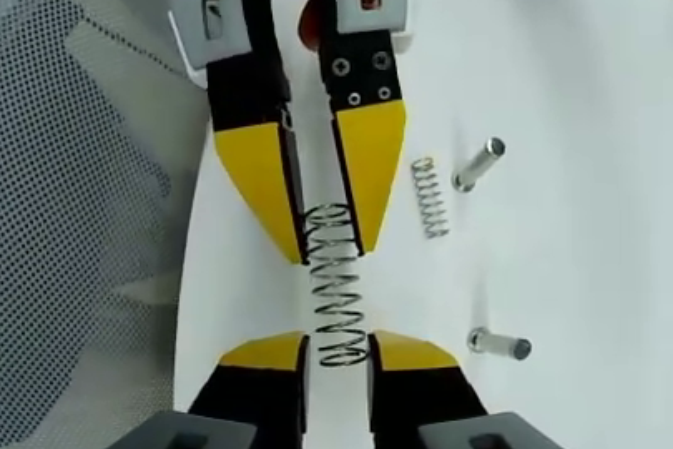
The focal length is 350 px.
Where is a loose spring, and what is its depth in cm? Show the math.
Pixel: (426, 197)
Opposite edges: (421, 159), (438, 237)
Size in the image = √((438 − 421)² + (237 − 159)²) = 80 px
Actual size ≈ 5.4 cm
Depth = focal length × actual size / size in the image = 350 × 5.4 / 80 = 23.6 cm
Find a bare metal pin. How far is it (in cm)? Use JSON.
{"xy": [497, 346], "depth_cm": 15.8}
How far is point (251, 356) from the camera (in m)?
0.090
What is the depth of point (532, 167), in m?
0.233
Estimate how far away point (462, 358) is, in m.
0.190
